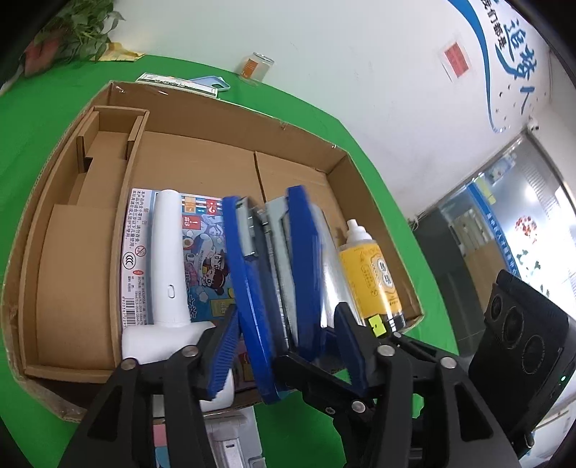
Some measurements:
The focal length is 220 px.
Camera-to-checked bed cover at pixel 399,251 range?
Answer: checked bed cover not found
